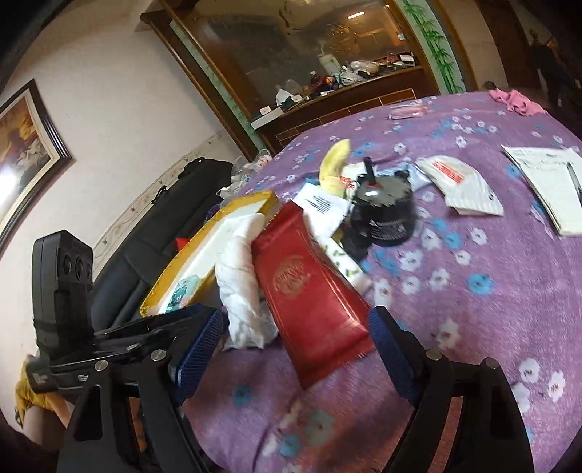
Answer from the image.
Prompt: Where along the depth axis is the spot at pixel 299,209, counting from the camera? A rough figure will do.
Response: That's 23 cm.

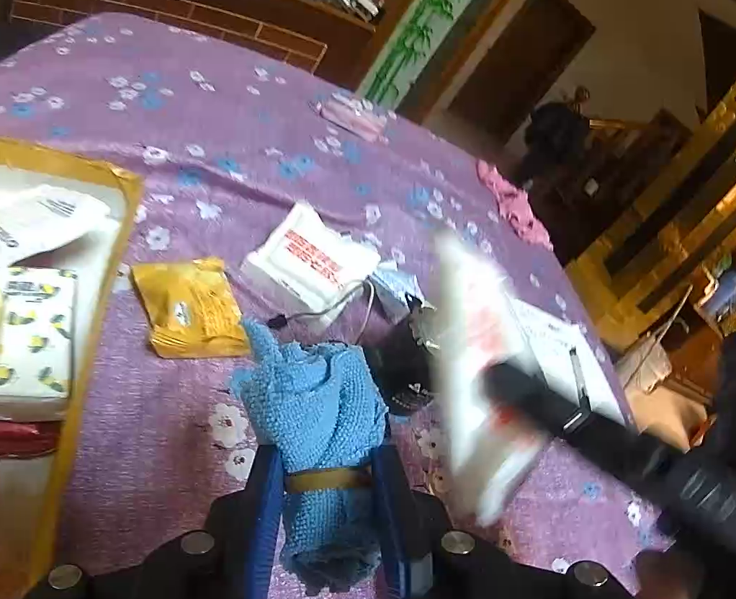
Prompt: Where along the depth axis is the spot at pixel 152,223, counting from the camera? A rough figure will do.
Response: That's 30 cm.

